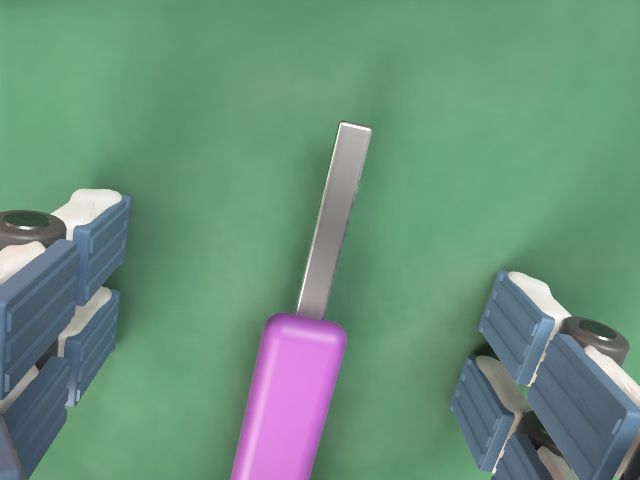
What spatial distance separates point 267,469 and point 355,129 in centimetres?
9.4

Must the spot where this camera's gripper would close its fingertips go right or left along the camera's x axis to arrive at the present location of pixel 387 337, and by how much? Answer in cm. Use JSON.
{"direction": "right", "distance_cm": 2.4}

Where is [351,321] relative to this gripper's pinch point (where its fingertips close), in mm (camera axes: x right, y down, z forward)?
(13, 1, 11)

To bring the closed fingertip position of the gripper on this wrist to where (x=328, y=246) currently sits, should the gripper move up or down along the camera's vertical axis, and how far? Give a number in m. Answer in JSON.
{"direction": "up", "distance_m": 0.021}

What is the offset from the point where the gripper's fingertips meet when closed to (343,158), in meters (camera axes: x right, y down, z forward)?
(0.010, -0.042, -0.022)

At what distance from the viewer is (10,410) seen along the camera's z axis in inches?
3.99

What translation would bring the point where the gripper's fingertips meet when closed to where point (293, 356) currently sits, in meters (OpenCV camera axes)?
(-0.002, 0.006, -0.011)

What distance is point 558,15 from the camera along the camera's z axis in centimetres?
13.2

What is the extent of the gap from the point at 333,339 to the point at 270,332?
16 millimetres

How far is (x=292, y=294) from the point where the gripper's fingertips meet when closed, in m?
0.011

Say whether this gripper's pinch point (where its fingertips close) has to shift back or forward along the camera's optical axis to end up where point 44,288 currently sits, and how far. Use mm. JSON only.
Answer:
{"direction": "back", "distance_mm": 51}

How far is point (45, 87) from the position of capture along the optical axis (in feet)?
0.435

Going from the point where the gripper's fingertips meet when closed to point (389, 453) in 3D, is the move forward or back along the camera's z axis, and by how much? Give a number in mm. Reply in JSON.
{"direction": "forward", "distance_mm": 28}

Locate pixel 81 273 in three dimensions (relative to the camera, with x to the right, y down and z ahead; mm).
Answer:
(-52, 7, 119)

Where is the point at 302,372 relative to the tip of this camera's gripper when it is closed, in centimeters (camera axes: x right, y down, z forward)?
(0.0, 1.1, -0.9)

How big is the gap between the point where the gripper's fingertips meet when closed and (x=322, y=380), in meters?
0.016

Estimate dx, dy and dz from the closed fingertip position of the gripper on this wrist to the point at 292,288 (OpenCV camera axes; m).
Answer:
(-0.004, -0.009, 0.007)

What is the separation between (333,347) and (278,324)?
0.015 meters

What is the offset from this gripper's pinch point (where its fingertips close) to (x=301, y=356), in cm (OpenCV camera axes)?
(0.0, 0.6, -1.1)

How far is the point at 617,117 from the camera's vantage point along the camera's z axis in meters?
0.141
